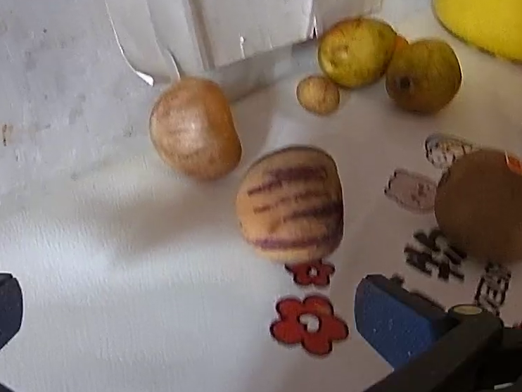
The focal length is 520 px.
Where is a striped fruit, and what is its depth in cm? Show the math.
Location: (290, 199)
Endpoints: (281, 149), (297, 262)
Size in the image = √((297 - 281)² + (262 - 149)²) = 114 px
Physical size ≈ 4.6 cm
Distance from the camera = focal length × physical size / size in the image = 520 × 4.6 / 114 = 21.0 cm
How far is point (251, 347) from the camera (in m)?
0.18
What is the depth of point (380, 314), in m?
0.12
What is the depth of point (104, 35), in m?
0.24
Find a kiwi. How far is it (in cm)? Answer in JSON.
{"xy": [494, 205], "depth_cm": 20.6}
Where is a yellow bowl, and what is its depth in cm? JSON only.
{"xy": [518, 21], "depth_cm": 43.6}
